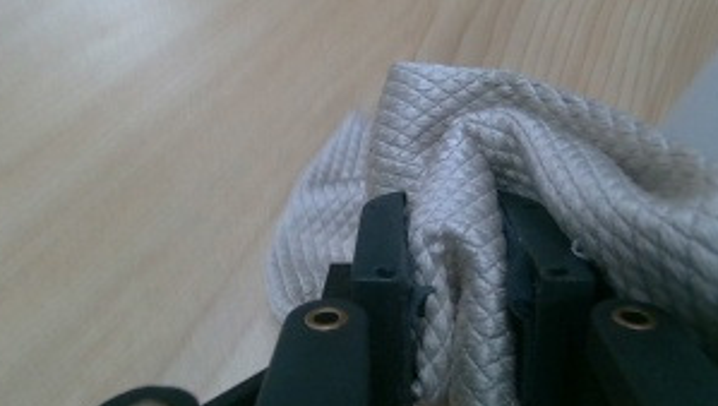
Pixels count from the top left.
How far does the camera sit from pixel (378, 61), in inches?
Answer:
7.5
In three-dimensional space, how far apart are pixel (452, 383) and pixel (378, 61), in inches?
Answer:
5.2
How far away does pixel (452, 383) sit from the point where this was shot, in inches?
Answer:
3.4
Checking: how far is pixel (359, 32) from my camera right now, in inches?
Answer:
7.8
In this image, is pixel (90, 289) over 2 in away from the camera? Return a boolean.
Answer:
True
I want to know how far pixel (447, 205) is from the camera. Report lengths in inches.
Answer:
3.6
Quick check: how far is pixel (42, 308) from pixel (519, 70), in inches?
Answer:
6.6
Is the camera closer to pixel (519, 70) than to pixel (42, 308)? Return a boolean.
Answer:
False
